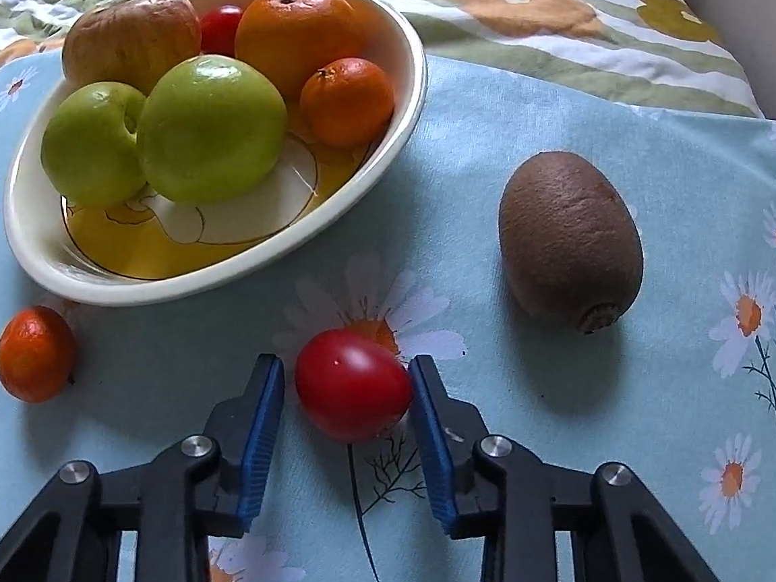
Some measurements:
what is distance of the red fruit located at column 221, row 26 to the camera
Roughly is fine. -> Relative to the camera, the red fruit located at column 221, row 26 sits at a depth of 19 centimetres.
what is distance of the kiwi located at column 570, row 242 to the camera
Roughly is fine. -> Relative to the camera, the kiwi located at column 570, row 242 sits at a depth of 11 centimetres.
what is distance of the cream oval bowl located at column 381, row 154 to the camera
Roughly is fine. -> Relative to the camera, the cream oval bowl located at column 381, row 154 sits at a depth of 12 centimetres.
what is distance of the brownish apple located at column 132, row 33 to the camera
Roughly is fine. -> Relative to the camera, the brownish apple located at column 132, row 33 sits at a depth of 14 centimetres.
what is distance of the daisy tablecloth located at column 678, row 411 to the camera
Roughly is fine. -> Relative to the camera, the daisy tablecloth located at column 678, row 411 sits at a depth of 11 centimetres.
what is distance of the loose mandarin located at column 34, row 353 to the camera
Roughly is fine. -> Relative to the camera, the loose mandarin located at column 34, row 353 sits at a depth of 11 centimetres.
